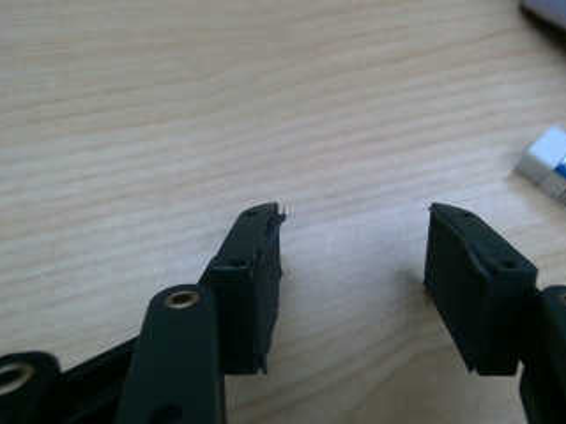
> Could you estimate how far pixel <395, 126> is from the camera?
roughly 0.137 metres
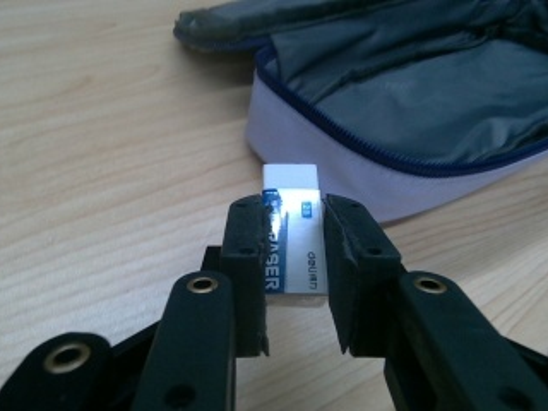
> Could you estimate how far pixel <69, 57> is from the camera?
roughly 0.235 metres
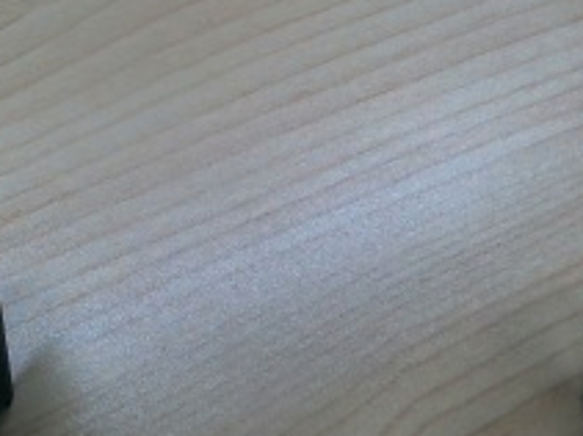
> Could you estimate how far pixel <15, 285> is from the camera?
roughly 0.100 metres
